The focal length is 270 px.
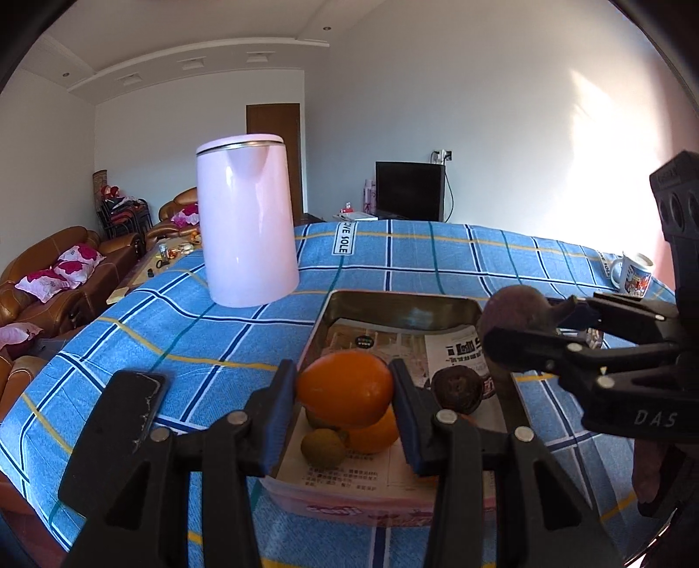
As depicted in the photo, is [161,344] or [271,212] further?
[271,212]

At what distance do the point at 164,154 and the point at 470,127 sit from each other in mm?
3934

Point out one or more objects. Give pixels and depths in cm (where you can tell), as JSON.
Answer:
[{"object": "printed mug", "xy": [634, 271]}, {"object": "blue checked tablecloth", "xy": [437, 254], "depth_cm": 43.2}, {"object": "dark mangosteen", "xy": [457, 389], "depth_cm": 17.3}, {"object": "tall pink kettle", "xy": [245, 223], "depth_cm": 29.4}, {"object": "small brown fruit", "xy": [323, 447], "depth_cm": 13.8}, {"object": "pink tin box", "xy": [406, 306], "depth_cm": 26.4}]

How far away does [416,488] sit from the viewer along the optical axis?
12.9 cm

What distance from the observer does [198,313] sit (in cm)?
31.7

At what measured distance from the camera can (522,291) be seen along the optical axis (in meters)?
0.12

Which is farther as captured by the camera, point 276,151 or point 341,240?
point 341,240

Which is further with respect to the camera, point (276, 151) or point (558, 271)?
point (558, 271)

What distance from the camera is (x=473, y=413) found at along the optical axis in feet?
0.57

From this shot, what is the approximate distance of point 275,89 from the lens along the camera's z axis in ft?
10.55

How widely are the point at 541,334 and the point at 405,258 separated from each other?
1.132 feet

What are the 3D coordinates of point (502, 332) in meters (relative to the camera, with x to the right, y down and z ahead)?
(0.078, 0.016, 0.113)

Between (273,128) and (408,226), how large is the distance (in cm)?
420.9

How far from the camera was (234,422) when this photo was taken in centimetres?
7.1

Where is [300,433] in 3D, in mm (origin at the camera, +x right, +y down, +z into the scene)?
(-29, 94, 168)

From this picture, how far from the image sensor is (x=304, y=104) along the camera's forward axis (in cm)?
352.4

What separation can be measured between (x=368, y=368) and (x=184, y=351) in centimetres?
23.3

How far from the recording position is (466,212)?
5.106ft
